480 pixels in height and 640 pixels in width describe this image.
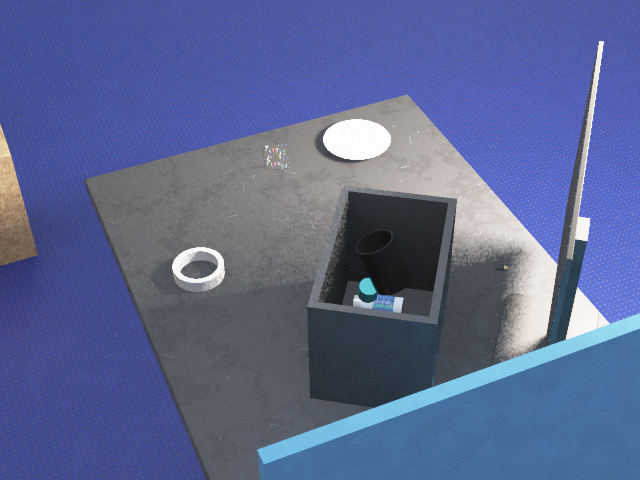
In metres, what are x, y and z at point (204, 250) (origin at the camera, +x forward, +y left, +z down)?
(1.954, 0.221, 0.020)

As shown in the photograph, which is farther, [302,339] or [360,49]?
[360,49]

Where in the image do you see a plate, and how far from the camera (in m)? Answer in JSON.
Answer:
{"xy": [357, 139], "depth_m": 2.244}

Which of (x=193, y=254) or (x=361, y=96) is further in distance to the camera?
(x=361, y=96)

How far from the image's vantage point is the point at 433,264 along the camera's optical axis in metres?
1.848

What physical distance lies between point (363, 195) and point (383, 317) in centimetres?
29.7

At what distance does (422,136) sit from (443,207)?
53.0 cm

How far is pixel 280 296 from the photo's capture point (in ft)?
6.213

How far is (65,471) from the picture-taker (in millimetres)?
2472

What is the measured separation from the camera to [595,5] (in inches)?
161.21

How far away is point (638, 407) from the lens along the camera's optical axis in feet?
4.275

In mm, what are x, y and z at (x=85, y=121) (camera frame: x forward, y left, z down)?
(3550, 815, -412)

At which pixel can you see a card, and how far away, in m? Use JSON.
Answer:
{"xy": [276, 156], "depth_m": 2.208}

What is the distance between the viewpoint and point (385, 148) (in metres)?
2.201

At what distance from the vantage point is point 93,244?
307.7 cm

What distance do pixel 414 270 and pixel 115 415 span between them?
1079 millimetres

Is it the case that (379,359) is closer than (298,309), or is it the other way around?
(379,359)

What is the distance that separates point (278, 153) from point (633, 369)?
1.139 metres

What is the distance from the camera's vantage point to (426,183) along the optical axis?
7.001 feet
